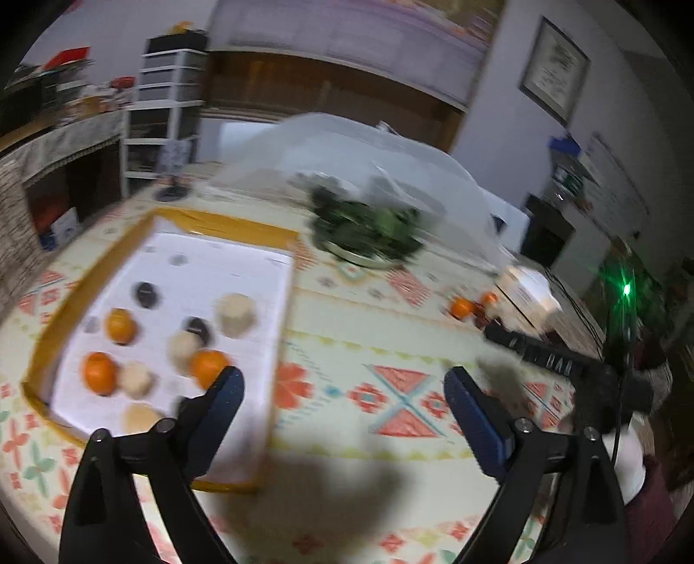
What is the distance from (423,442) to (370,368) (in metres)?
0.095

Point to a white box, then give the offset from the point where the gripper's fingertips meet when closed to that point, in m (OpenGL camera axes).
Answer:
(527, 291), offset (0.368, 0.041, -0.319)

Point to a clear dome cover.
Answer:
(390, 174)

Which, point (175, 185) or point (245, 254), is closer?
point (245, 254)

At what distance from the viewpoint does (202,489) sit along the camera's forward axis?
12.9 cm

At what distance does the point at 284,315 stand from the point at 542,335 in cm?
48.8

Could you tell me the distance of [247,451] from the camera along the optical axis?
0.166 m

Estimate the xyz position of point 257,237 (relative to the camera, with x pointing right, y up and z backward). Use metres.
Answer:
(-0.121, 0.078, -0.350)

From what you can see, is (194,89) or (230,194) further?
(194,89)

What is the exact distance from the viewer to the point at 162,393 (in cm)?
17.3

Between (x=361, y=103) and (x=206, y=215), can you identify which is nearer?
(x=206, y=215)

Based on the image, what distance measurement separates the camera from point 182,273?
0.924ft

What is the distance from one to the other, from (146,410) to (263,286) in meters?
0.200

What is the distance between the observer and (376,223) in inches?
16.10

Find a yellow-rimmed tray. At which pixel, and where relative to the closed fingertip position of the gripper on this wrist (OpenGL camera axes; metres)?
[225, 224], offset (-0.165, 0.132, -0.204)

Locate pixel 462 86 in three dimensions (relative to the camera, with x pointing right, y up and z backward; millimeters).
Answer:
(643, 1140, -1021)

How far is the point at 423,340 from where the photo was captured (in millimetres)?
324

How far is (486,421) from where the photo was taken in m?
0.072

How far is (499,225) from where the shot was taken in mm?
672

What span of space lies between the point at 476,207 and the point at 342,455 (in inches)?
21.85
